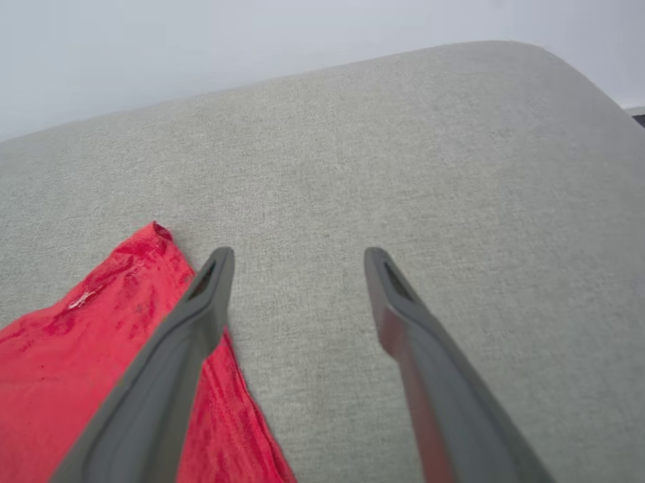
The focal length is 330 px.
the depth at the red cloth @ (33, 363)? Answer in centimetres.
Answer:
19.3 centimetres or so.
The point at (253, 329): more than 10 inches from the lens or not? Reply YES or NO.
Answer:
NO
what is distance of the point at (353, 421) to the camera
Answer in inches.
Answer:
Looks like 6.7 inches.
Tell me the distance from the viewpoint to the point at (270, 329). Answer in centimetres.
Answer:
Roughly 19.7 centimetres.
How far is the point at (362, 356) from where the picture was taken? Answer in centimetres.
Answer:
Roughly 18.7 centimetres from the viewpoint.
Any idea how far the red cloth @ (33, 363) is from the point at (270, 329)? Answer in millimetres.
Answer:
It comes to 157 millimetres.
